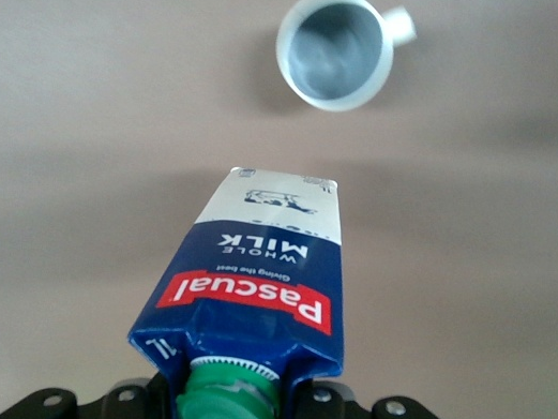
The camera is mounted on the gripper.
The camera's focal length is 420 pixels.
Give the pixel coordinates of the milk.
(253, 286)

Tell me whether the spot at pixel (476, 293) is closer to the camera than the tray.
no tray in this image

